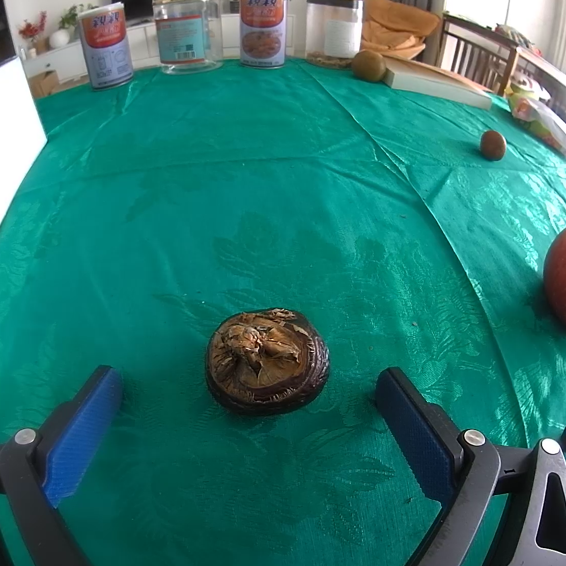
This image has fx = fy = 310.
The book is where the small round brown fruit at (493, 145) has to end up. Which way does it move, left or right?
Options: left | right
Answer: left
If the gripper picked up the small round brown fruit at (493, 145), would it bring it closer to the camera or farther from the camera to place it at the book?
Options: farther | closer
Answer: farther
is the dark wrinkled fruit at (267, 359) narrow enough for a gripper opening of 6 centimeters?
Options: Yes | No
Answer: Yes
